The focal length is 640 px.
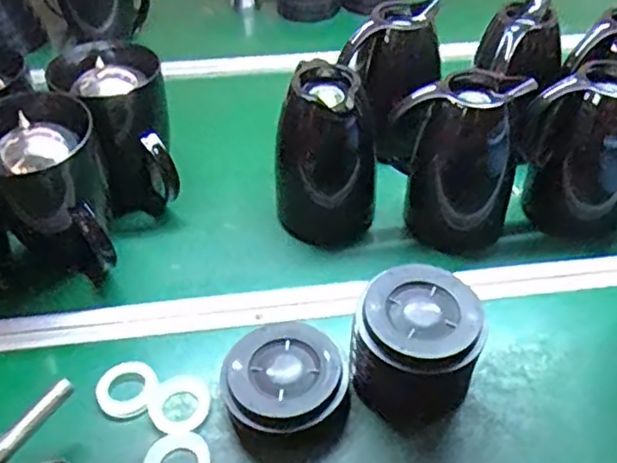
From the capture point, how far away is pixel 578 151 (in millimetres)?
744

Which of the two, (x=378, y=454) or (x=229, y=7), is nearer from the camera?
(x=378, y=454)

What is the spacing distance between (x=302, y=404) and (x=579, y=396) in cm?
28.9

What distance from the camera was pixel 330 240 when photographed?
84.6cm

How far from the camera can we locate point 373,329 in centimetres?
59.4

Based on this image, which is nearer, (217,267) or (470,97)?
(470,97)

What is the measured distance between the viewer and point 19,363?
0.694 m

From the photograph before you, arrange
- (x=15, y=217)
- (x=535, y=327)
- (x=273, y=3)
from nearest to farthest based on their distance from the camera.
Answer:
(x=535, y=327)
(x=15, y=217)
(x=273, y=3)

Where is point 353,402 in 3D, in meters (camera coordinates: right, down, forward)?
(0.044, 0.169, 0.635)

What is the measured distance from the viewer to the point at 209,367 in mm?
669

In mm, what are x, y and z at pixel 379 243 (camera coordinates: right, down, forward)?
(93, 15, 837)

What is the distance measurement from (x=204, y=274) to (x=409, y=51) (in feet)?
1.317

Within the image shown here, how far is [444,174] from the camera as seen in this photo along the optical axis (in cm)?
76.8

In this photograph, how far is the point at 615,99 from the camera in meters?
0.712

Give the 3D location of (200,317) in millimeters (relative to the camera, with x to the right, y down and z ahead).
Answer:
(-121, 97, 732)

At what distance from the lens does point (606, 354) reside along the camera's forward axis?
68.5 cm

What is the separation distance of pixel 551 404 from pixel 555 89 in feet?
1.123

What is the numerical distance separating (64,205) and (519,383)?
55.1 cm

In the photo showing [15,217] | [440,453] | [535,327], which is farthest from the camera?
[15,217]

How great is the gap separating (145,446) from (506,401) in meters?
0.358

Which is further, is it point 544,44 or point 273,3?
point 273,3

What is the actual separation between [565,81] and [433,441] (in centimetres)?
41.6

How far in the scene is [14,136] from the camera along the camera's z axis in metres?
0.703
